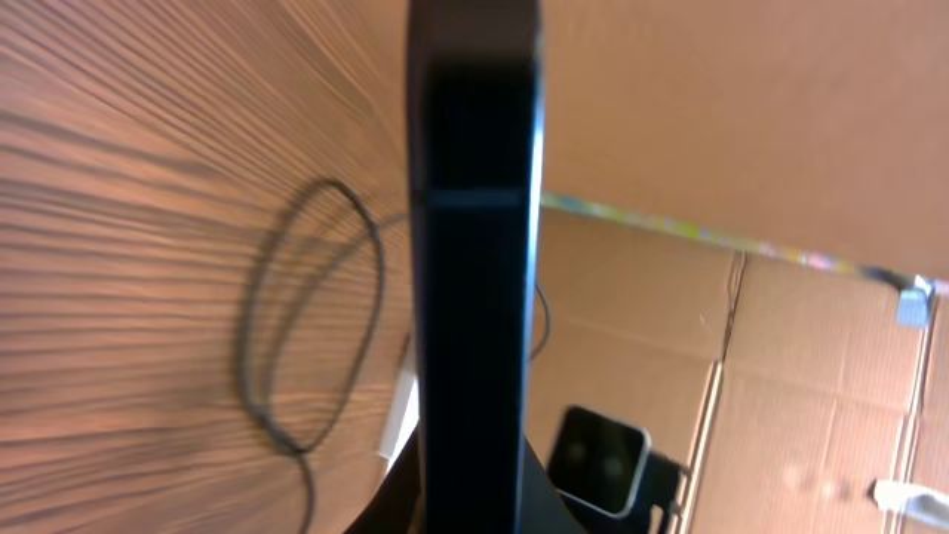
Input: To pick up the phone, how wide is it across?
Output: 40 millimetres
Input: Please tell me the depth of the phone as seen from the camera.
Output: 225 millimetres
